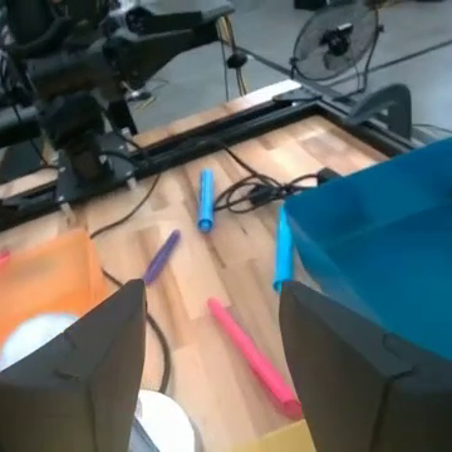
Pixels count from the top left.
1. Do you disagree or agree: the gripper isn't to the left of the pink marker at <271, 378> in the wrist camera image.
disagree
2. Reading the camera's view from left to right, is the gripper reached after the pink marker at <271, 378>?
no
